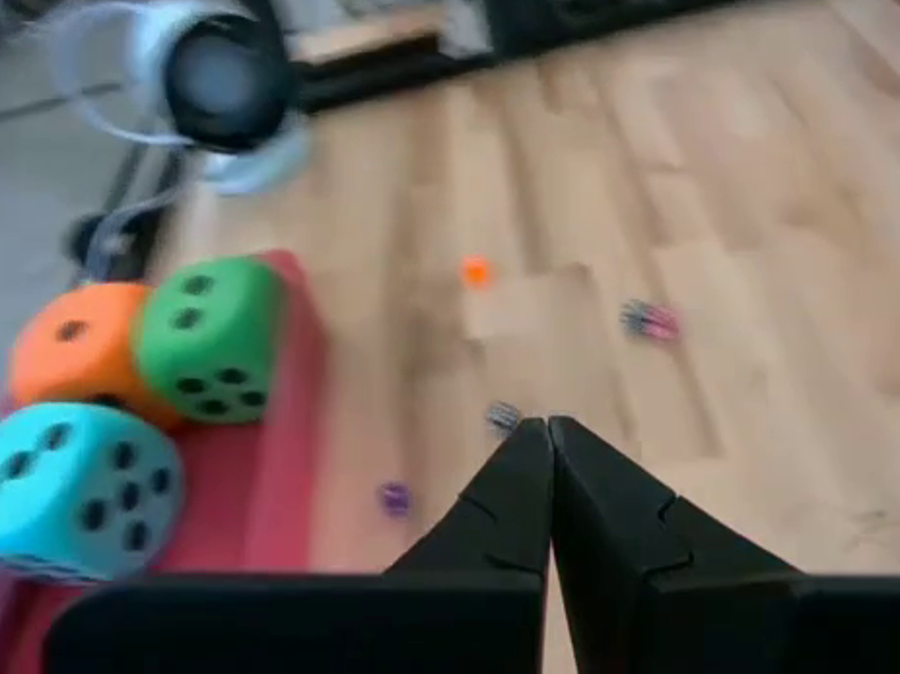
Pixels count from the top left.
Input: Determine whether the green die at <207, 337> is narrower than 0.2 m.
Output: Yep
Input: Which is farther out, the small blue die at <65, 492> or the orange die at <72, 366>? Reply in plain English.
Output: Of the small blue die at <65, 492> and the orange die at <72, 366>, the one farther from the camera is the orange die.
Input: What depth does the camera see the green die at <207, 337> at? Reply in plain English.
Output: The distance from the camera to the green die at <207, 337> is 0.353 m.
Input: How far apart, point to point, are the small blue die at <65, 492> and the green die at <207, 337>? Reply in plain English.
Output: The vector from the small blue die at <65, 492> to the green die at <207, 337> has a length of 0.102 m.
